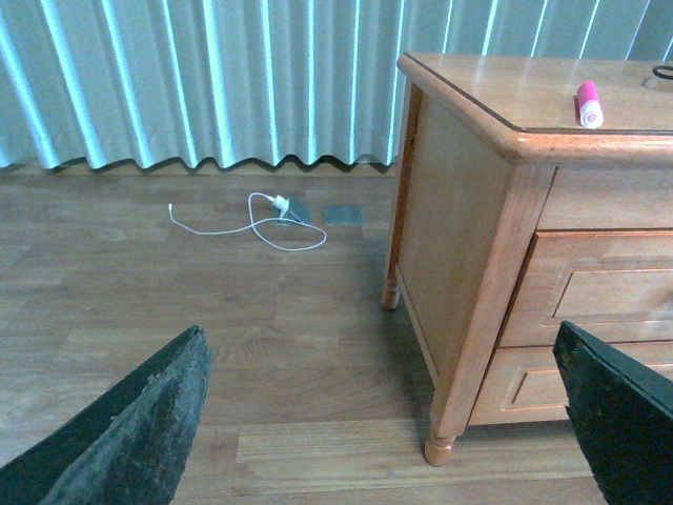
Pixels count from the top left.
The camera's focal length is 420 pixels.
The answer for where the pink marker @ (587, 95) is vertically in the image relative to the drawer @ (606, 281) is up.
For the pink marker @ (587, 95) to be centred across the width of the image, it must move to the left.
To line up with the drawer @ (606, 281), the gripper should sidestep right.
